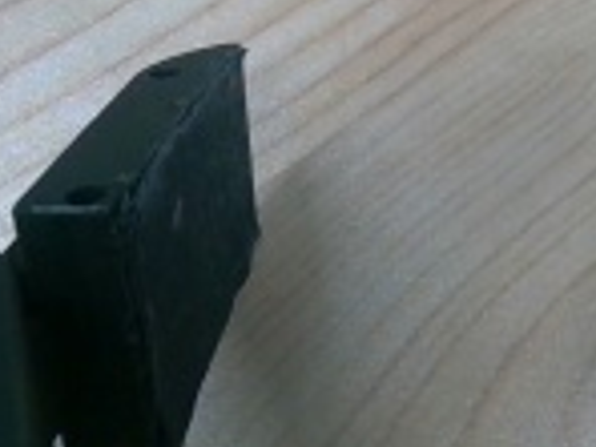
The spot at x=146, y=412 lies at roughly 8 centimetres from the camera.
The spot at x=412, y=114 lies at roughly 11 centimetres from the camera.
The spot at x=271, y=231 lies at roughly 11 centimetres from the camera.
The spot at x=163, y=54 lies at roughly 12 centimetres from the camera.
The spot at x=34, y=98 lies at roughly 12 centimetres from the camera.
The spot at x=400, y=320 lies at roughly 10 centimetres from the camera.
